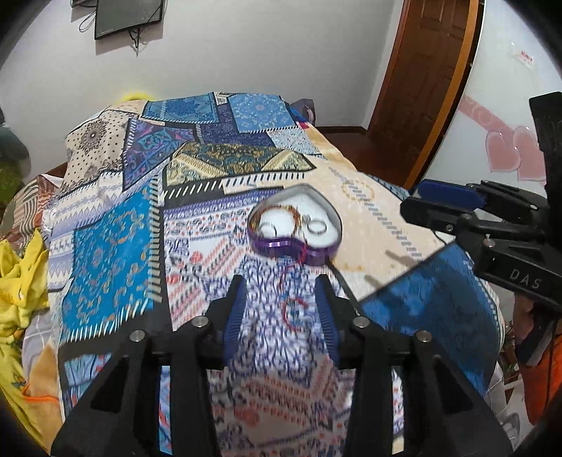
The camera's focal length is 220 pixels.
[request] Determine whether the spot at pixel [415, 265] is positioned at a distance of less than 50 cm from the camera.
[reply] Yes.
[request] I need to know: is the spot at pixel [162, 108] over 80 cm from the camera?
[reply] No.
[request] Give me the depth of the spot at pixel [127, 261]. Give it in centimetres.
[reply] The spot at pixel [127, 261] sits about 19 cm away.
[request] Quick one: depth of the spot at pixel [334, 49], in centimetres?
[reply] The spot at pixel [334, 49] sits about 122 cm away.
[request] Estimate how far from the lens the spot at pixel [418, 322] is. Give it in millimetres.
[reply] Depth: 172 mm.
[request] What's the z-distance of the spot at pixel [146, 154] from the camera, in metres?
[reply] It's about 0.35 m away.
